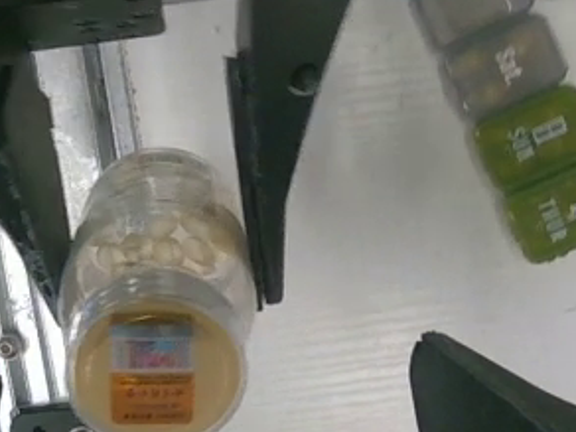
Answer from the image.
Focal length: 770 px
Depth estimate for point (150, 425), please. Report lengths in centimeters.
Somewhere near 16.6 centimeters.

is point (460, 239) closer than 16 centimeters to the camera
No.

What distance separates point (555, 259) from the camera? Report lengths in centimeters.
Estimated at 29.5 centimeters.

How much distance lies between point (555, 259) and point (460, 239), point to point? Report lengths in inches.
I get 1.5 inches.

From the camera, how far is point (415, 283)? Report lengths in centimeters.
It's roughly 32.3 centimeters from the lens.

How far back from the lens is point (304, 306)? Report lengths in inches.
That's 12.9 inches.

